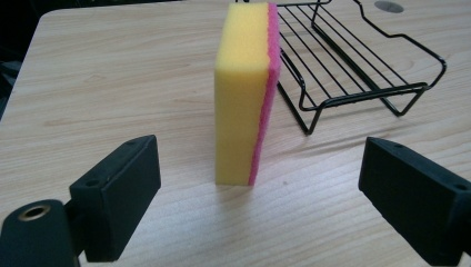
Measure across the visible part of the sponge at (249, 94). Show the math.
Actual size ≈ 2.9 cm
Endpoints: (214, 94), (274, 94)
Size in pixels = 274 − 214 = 60 px
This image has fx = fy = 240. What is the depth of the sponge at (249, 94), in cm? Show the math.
Distance from the camera = focal length × actual size / size in pixels = 240 × 2.9 / 60 = 11.6 cm
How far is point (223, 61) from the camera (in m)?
0.109
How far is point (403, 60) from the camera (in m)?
0.316
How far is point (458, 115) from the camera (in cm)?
25.5
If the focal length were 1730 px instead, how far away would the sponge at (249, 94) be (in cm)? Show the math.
Distance from the camera = focal length × actual size / size in pixels = 1730 × 2.9 / 60 = 83.6 cm
